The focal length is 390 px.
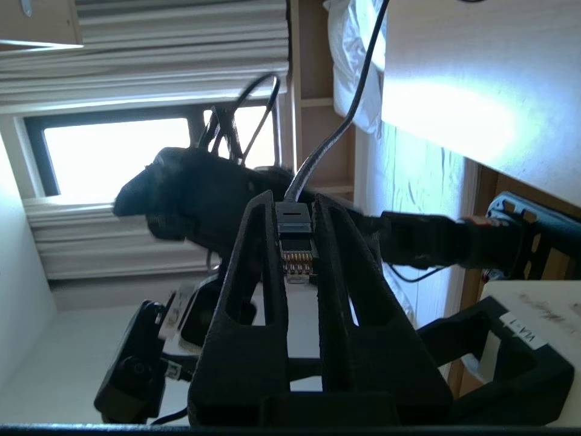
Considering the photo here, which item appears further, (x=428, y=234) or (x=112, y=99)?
(x=112, y=99)

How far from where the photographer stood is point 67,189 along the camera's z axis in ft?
7.697

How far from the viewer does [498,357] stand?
30.1cm

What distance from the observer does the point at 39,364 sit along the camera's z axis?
85.27 inches

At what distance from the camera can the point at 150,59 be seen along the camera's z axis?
80.12 inches

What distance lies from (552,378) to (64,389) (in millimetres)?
2408

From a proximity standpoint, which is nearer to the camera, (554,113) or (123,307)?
(554,113)

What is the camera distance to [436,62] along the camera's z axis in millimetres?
856

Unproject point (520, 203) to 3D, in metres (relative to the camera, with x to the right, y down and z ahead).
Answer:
(0.347, -0.022, 0.621)

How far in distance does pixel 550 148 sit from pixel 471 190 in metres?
0.640

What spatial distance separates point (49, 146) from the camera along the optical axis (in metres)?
2.244

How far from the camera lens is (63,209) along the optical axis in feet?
7.490

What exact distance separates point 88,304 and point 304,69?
82.17 inches

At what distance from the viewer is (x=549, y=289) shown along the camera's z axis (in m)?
0.345

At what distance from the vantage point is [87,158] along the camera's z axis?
2.303m

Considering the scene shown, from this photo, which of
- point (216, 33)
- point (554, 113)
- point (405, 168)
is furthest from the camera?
point (216, 33)

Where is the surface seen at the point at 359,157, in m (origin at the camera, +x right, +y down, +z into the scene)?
(0.388, -0.342, 2.274)

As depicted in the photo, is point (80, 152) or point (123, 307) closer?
point (80, 152)

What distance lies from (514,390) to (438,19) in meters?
0.810

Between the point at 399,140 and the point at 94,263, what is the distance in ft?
6.594

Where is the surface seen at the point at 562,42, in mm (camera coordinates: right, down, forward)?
(354, -230, 538)

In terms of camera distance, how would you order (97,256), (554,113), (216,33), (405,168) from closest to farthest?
(554,113) → (405,168) → (216,33) → (97,256)

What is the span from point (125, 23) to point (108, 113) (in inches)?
20.49
